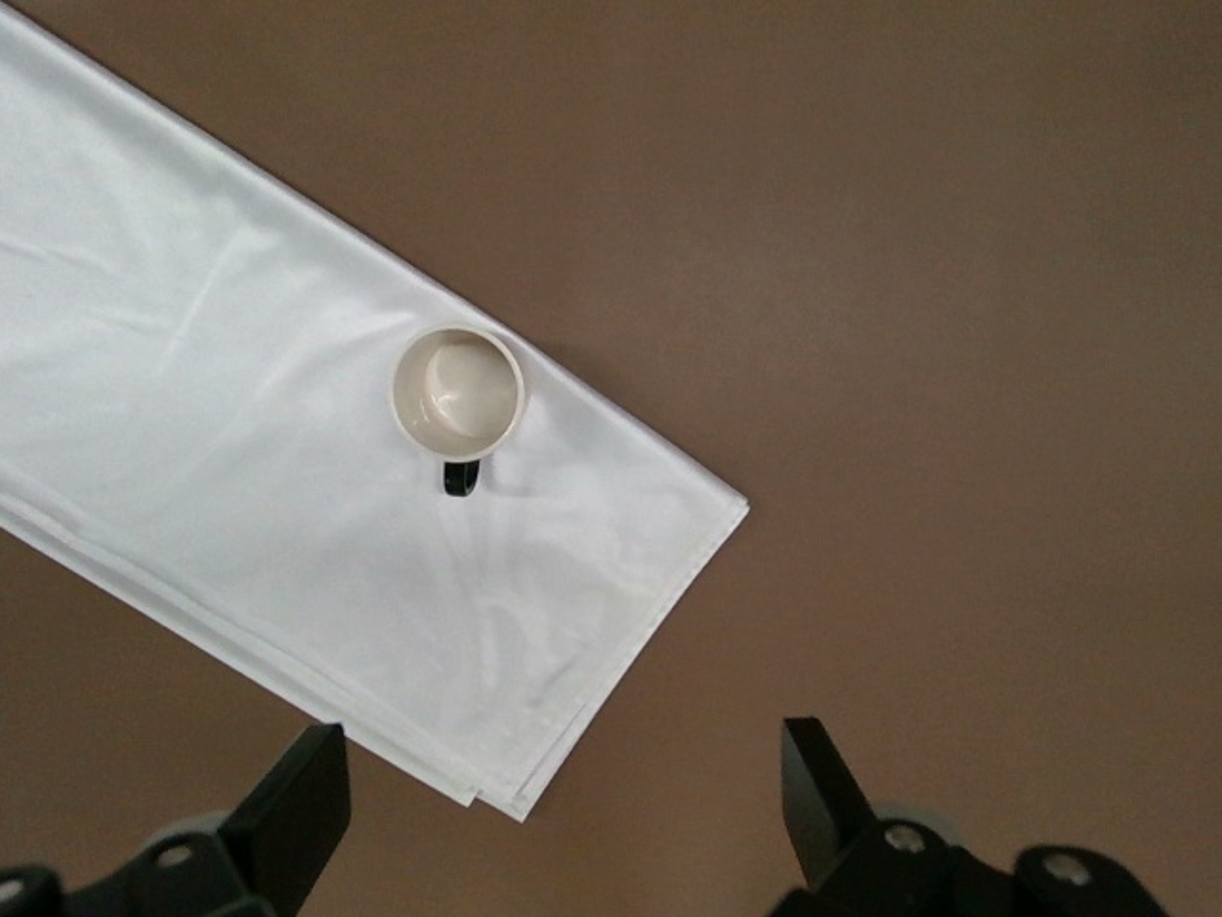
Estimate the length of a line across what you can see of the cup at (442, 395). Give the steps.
True span ≈ 10.0 cm
Edge pixels: (397, 365), (505, 438)
Span in pixels = sqrt((505 - 397)^2 + (438 - 365)^2) = 130 px
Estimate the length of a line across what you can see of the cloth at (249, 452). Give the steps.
True span ≈ 35.9 cm
Edge pixels: (145, 614), (380, 249)
Span in pixels = sqrt((380 - 145)^2 + (614 - 249)^2) = 434 px
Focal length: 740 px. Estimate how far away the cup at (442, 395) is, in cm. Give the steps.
Depth = focal length * true span / span in pixels = 740 * 10.0 / 130 = 56.9 cm
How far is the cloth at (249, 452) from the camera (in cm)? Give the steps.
Depth = focal length * true span / span in pixels = 740 * 35.9 / 434 = 61.2 cm
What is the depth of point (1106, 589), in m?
0.611
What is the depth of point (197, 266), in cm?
57.7
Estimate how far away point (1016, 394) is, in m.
0.591
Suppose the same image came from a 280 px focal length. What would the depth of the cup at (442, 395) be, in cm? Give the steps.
Depth = focal length * true span / span in pixels = 280 * 10.0 / 130 = 21.5 cm
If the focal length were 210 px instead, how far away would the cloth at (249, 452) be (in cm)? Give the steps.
Depth = focal length * true span / span in pixels = 210 * 35.9 / 434 = 17.4 cm
